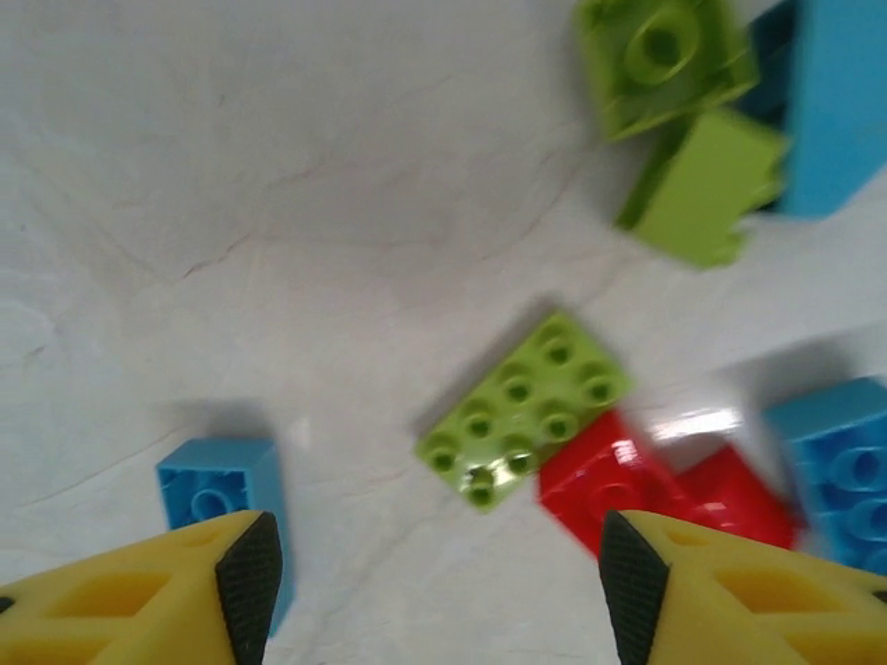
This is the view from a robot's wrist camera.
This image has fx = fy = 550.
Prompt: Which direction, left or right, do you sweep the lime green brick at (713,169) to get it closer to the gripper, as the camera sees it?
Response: Left.

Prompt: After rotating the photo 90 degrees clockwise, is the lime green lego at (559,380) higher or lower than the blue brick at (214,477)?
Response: Lower.

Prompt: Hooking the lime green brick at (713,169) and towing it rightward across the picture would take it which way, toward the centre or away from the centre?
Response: Away from the centre.

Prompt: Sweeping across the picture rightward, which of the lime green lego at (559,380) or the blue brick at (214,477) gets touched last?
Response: The lime green lego.

